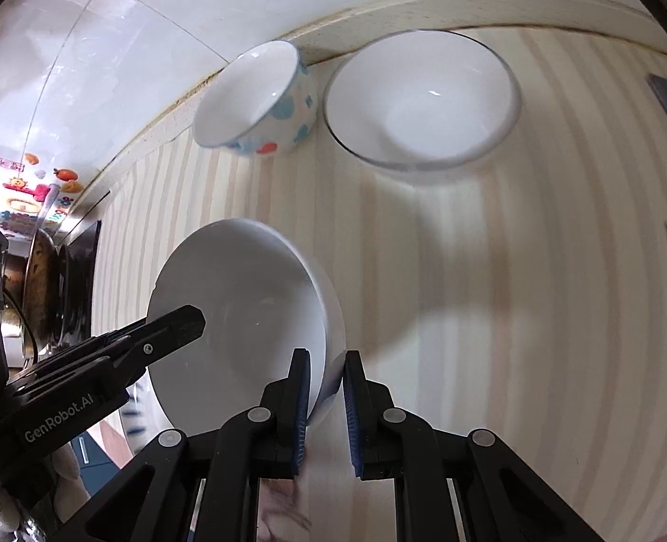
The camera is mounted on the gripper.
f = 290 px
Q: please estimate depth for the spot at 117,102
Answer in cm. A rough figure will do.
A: 26 centimetres
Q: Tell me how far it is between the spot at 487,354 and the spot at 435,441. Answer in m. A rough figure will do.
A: 0.11 metres
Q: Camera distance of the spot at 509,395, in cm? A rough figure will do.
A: 14 centimetres
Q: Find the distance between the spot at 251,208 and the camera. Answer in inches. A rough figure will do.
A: 10 inches
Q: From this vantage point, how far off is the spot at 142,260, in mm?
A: 336 millimetres
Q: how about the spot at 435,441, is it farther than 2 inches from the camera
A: Yes
